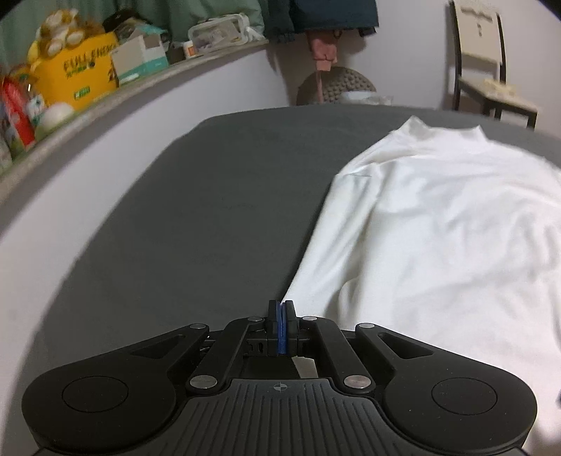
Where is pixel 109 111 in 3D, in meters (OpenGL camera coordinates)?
(-0.254, 0.203, -0.291)

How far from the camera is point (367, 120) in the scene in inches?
15.65

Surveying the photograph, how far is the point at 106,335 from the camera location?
190 millimetres

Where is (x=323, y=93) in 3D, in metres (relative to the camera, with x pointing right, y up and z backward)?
(0.221, 0.828, -1.229)

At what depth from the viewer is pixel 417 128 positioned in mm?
295

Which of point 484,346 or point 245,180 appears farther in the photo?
point 245,180

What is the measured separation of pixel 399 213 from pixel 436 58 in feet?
5.066

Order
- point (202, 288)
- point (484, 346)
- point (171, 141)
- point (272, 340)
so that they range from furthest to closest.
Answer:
point (171, 141), point (202, 288), point (484, 346), point (272, 340)

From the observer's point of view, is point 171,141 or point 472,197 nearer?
point 472,197

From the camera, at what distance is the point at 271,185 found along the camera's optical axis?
29.8 cm

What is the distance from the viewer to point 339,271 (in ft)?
0.662

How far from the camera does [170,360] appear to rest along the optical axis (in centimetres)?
6.9

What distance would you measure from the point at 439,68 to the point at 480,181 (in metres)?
1.428

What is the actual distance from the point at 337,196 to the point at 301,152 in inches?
4.92

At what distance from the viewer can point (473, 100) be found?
3.082 feet

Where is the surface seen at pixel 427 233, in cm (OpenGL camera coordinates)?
(12.5, 1.2, -20.2)

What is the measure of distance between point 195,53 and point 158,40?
21.9cm

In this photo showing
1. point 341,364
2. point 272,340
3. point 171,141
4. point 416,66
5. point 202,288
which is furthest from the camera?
point 416,66

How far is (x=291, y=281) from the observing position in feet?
0.673

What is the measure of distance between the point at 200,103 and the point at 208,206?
1.295 feet

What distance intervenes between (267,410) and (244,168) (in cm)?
32.2

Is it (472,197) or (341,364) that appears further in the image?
(472,197)

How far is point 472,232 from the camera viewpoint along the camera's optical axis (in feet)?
0.670
